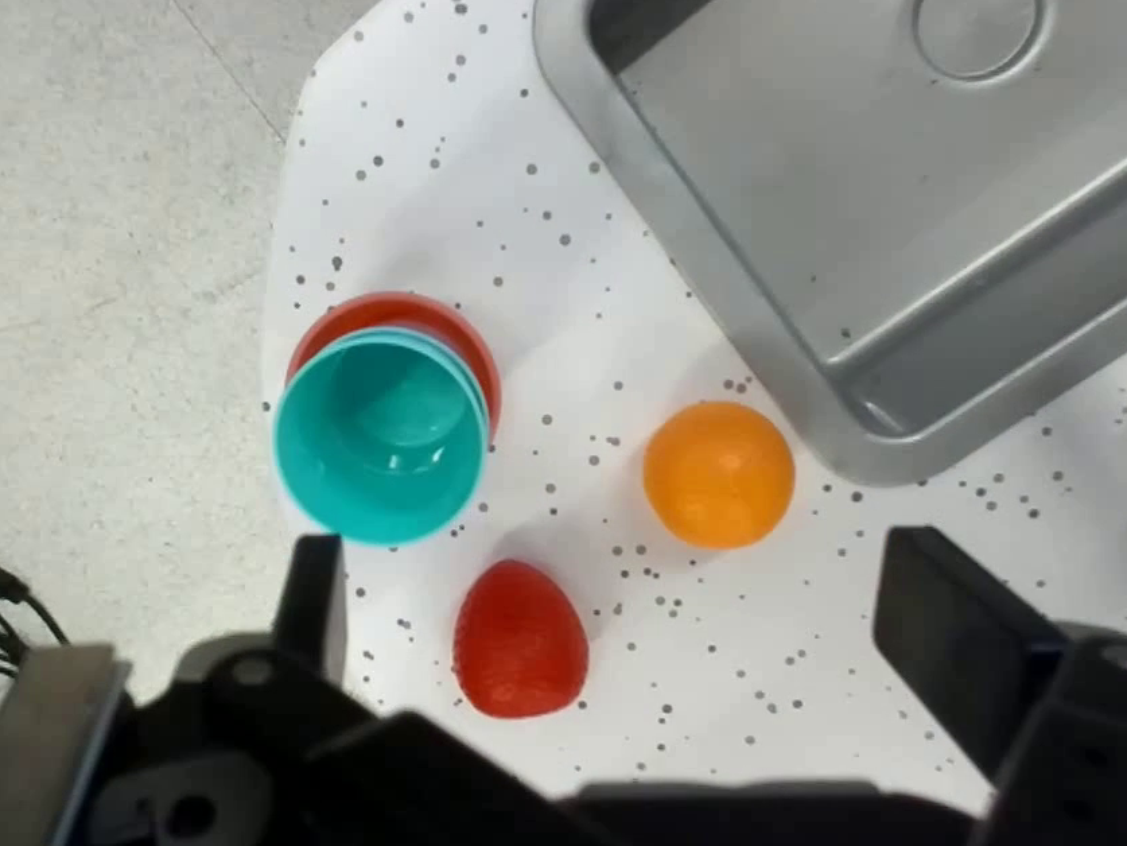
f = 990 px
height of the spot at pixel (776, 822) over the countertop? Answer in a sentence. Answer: Measured up from the countertop, the spot at pixel (776, 822) is at 8.6 in.
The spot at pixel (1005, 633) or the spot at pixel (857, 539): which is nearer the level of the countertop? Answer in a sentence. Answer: Of the spot at pixel (1005, 633) and the spot at pixel (857, 539), the spot at pixel (857, 539) is lower.
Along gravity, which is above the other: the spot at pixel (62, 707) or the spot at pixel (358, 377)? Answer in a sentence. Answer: Of the spot at pixel (62, 707) and the spot at pixel (358, 377), the spot at pixel (62, 707) is higher.
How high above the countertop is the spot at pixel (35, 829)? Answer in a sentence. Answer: Measured up from the countertop, the spot at pixel (35, 829) is at 9.1 in.
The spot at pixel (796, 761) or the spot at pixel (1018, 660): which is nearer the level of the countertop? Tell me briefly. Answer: The one that's lower is the spot at pixel (796, 761).
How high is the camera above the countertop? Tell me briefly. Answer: The lens's height over the countertop is 11.7 in.
